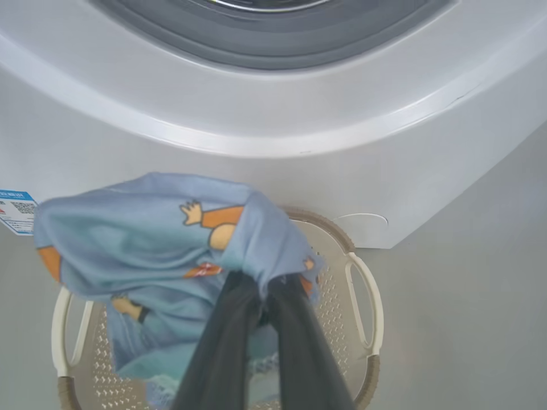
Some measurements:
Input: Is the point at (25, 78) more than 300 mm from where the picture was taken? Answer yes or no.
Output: no
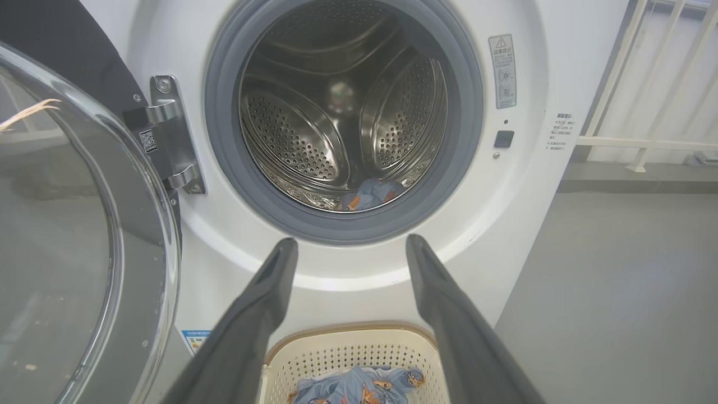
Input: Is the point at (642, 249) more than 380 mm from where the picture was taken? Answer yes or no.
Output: yes
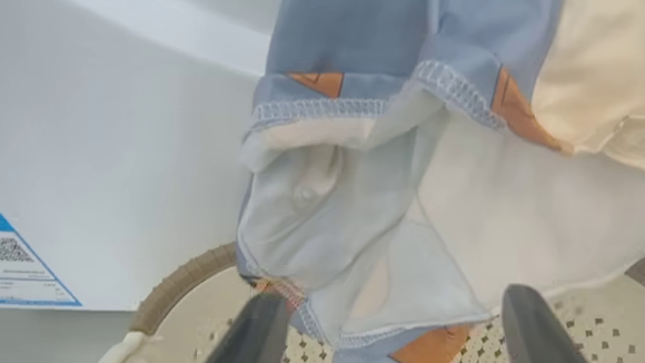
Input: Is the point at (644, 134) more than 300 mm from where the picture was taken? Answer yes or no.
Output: no
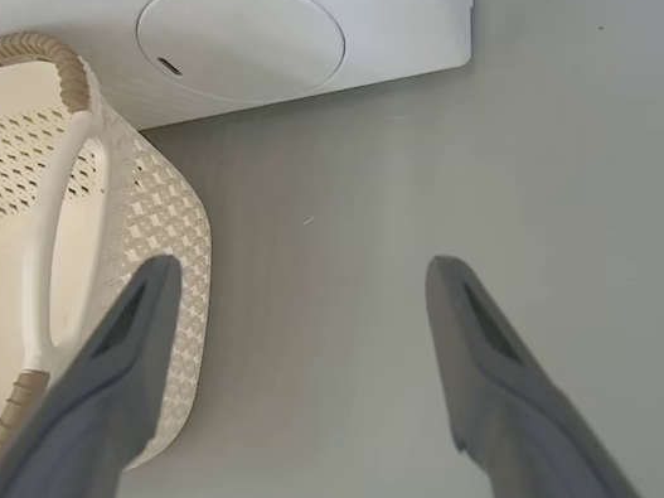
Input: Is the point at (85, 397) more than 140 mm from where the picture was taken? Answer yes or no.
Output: no
